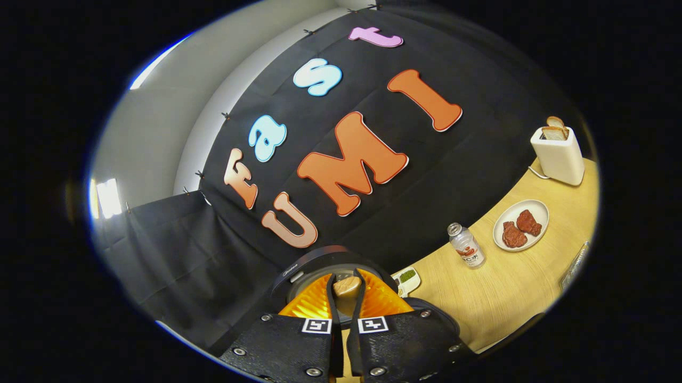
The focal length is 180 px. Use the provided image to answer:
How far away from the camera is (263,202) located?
80.6 centimetres

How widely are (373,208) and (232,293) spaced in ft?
2.815

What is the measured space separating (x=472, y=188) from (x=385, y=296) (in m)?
0.646

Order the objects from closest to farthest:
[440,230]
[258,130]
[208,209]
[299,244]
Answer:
[440,230], [258,130], [299,244], [208,209]

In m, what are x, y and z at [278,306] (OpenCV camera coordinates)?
(-0.102, 0.206, 0.205)

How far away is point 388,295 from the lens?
89 mm

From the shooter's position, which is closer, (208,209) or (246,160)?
(246,160)

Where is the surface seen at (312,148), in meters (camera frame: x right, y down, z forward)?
(-0.115, -0.208, 0.638)

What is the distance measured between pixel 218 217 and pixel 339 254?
109.8 centimetres

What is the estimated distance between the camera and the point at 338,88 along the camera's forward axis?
0.543 m

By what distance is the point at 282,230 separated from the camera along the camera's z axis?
2.752 ft

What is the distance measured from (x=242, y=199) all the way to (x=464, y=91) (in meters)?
1.242

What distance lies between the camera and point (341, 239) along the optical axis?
730mm

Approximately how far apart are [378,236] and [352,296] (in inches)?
23.93

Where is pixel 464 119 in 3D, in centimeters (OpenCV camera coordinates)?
(45.5, -31.7, 45.1)

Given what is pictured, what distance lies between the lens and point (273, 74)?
59.8 cm

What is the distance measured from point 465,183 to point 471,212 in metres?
0.142

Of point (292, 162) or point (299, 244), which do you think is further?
point (299, 244)

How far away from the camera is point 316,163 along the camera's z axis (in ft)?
2.120

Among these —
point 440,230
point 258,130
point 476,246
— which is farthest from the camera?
point 258,130

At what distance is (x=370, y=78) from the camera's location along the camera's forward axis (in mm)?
501

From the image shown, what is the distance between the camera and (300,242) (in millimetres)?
834

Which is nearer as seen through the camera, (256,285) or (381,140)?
(381,140)
